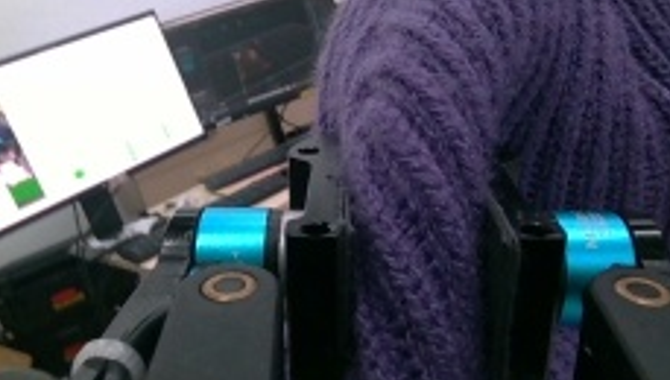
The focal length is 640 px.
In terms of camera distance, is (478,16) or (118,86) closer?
(478,16)

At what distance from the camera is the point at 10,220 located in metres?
1.441

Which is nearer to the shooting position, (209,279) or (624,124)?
(209,279)

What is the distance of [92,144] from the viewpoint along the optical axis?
1540mm

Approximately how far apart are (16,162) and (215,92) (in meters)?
0.581

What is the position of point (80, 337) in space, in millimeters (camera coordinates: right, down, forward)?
(-1032, 597, 2601)

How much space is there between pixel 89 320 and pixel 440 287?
275.6 cm

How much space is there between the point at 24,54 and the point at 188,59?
1.487ft

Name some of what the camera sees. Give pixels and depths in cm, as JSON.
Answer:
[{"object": "beanie", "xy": [665, 57], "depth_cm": 14.0}]

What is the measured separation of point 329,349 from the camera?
3.43 inches

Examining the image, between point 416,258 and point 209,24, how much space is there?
5.932 feet

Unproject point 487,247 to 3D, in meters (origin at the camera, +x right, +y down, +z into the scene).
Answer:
(0.022, 0.008, 0.090)

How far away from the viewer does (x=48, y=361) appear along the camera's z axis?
8.434 feet

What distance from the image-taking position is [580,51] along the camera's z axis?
0.399ft

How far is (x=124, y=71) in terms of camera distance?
1584 millimetres

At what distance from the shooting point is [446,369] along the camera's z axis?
0.284 ft

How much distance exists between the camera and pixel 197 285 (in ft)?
0.245

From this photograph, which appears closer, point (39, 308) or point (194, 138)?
point (194, 138)
